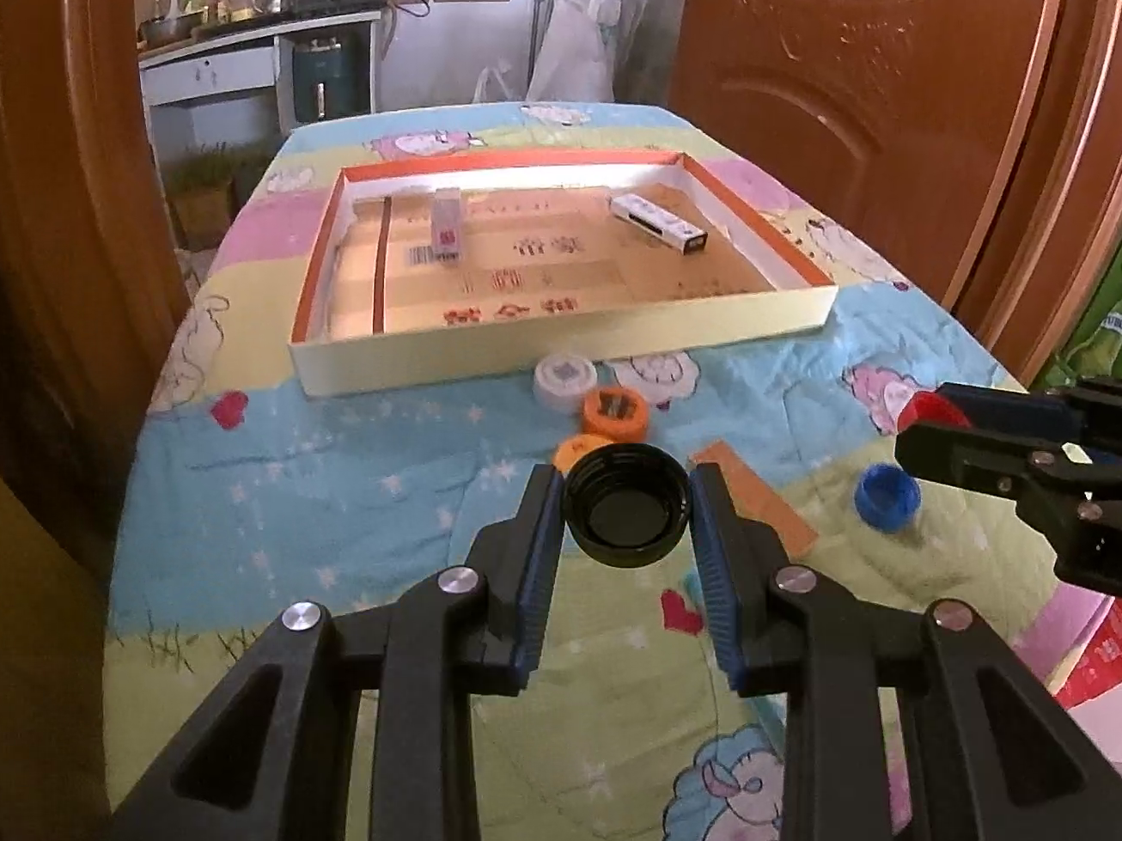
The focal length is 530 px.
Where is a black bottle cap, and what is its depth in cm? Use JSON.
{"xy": [629, 504], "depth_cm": 12.5}
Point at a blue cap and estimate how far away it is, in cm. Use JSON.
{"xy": [887, 498], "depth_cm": 21.4}
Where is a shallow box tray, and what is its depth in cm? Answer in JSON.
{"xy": [565, 344], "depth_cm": 25.4}
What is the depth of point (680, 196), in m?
0.45
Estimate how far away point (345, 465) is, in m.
0.19
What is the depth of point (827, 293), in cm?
30.0
